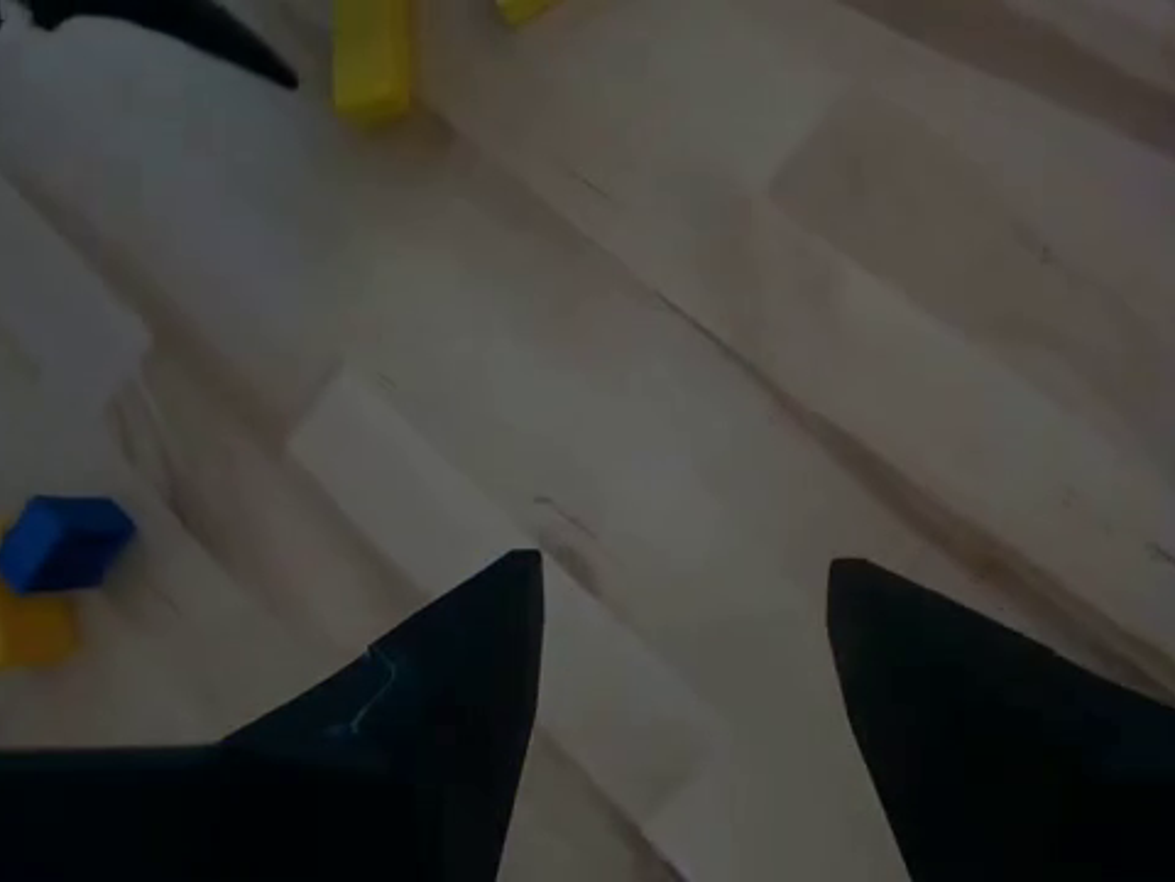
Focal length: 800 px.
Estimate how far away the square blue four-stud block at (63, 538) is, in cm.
31.6
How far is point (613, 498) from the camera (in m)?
0.269
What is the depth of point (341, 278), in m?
0.304
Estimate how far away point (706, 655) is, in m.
0.256
